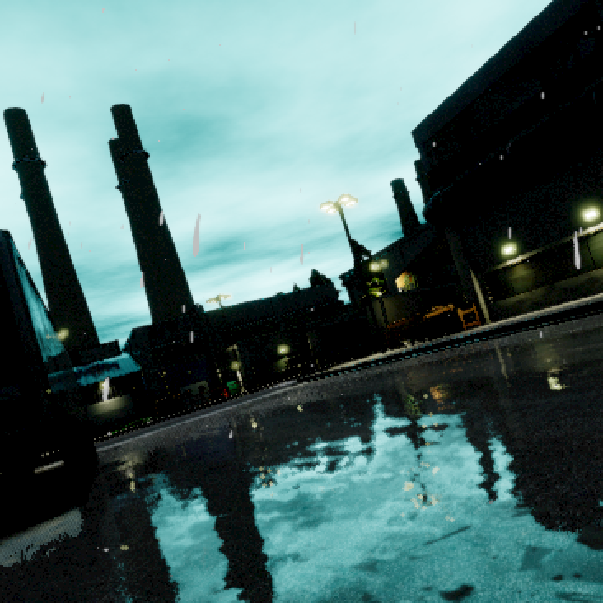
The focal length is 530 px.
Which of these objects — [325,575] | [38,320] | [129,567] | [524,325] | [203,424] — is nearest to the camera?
[325,575]

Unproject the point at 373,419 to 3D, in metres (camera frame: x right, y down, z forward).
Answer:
(0.98, 1.59, 6.92)

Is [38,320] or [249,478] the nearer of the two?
[249,478]

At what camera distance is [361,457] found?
473 cm

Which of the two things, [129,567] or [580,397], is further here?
[580,397]

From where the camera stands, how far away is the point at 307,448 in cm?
620

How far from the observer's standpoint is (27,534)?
21.4ft

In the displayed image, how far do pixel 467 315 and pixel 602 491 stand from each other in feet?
96.5

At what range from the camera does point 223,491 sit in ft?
17.1

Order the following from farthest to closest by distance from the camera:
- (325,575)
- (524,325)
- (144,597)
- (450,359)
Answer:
(524,325) → (450,359) → (144,597) → (325,575)

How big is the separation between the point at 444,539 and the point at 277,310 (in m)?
62.8

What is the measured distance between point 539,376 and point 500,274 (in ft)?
65.7

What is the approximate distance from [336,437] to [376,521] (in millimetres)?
3518

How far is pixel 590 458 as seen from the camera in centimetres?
272

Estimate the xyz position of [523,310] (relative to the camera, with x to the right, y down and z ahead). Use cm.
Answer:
(1041, 49, 2374)

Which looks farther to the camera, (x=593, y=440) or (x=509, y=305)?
(x=509, y=305)

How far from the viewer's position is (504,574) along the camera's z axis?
6.02 ft

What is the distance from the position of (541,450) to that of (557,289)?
2097 centimetres

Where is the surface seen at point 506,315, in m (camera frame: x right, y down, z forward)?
(10.02, 0.75, 24.72)

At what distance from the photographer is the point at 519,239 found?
909 inches

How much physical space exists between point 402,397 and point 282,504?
15.3 feet

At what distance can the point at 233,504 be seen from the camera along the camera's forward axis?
4487 mm

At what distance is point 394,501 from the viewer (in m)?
3.11
